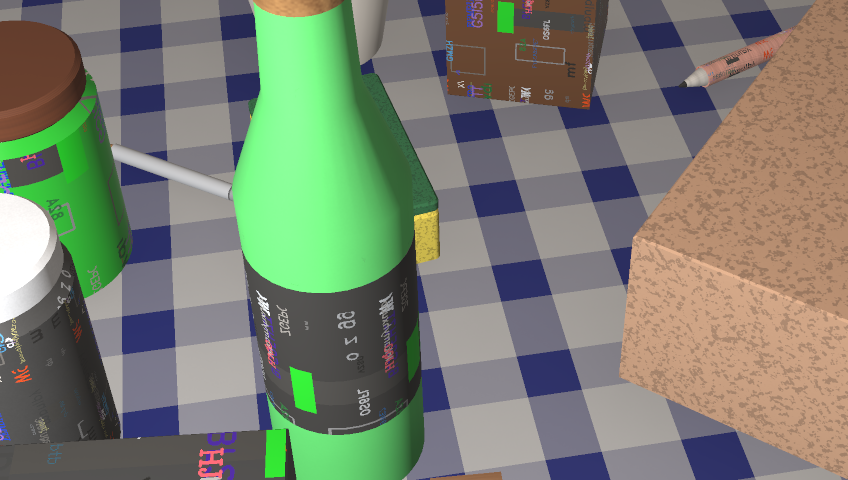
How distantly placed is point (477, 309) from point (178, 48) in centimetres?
25.2

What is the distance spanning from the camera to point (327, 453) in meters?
0.519

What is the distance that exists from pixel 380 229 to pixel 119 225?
204 mm

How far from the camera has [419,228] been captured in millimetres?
613

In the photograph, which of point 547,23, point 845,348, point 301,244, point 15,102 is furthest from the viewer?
point 547,23

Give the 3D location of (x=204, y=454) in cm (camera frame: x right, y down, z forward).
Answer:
(-7.9, 7.7, 49.9)

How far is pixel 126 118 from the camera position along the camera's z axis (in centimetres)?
71.2

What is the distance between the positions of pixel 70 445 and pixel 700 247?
0.241 meters

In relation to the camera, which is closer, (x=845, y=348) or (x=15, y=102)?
(x=845, y=348)

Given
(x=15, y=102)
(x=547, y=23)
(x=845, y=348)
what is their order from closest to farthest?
(x=845, y=348), (x=15, y=102), (x=547, y=23)

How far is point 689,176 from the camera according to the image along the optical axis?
544 millimetres

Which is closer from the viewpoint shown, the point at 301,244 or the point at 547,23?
the point at 301,244

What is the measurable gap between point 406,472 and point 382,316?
0.311 ft

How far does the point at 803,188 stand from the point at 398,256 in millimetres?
173

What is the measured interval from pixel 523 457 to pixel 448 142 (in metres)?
0.196

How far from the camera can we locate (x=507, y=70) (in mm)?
698

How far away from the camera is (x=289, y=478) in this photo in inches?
19.67

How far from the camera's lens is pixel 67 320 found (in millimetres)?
491

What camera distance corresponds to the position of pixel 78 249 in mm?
594

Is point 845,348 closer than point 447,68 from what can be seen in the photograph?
Yes

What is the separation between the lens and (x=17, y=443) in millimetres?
508

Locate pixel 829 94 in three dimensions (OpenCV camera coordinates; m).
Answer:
(0.168, -0.060, 0.578)

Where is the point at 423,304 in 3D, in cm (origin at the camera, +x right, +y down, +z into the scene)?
(0.0, 2.8, 61.2)
